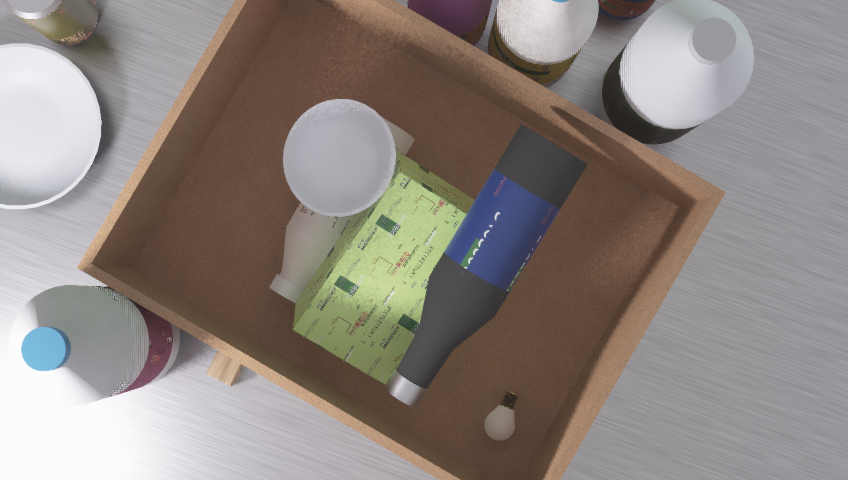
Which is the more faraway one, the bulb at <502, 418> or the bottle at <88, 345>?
That would be the bulb.

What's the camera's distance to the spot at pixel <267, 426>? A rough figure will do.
The spot at pixel <267, 426> sits about 135cm away.

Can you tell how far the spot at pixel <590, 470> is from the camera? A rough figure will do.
The depth is 135cm.

